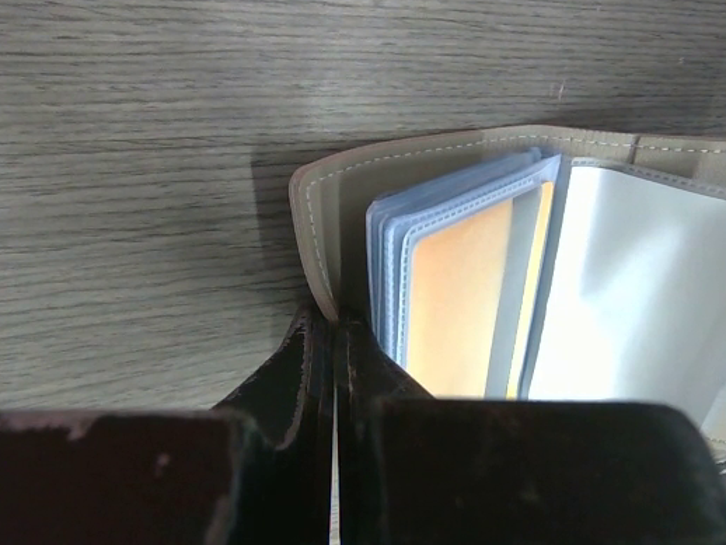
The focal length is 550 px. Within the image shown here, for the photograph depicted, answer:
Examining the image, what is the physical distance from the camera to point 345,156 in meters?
0.13

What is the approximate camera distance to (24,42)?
0.10 meters

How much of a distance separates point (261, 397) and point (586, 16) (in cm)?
12.8

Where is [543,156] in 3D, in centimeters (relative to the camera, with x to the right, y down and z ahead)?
(4.9, -3.2, 15.1)

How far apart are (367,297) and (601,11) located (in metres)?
0.10

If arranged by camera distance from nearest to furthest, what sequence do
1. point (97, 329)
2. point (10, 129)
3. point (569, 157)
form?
1. point (10, 129)
2. point (97, 329)
3. point (569, 157)

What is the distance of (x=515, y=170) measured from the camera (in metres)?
0.14

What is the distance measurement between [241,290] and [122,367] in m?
0.04

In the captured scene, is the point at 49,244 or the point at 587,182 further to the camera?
the point at 587,182

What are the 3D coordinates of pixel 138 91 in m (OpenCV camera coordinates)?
(-0.047, -0.037, 0.111)

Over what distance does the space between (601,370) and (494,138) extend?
0.271 ft

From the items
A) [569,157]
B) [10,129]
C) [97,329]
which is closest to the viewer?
[10,129]

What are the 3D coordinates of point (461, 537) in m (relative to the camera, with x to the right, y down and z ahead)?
(0.005, 0.014, 0.030)

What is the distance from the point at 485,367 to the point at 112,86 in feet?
0.38

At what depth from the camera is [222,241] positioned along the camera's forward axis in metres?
0.13

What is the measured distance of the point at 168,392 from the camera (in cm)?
14.8

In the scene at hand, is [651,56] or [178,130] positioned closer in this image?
[178,130]

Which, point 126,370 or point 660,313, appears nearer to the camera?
point 126,370

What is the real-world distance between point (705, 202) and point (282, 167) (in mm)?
111

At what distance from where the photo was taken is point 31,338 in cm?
12.6

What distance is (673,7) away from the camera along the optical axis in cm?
15.2

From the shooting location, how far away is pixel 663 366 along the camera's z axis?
169mm

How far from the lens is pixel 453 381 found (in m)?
0.15
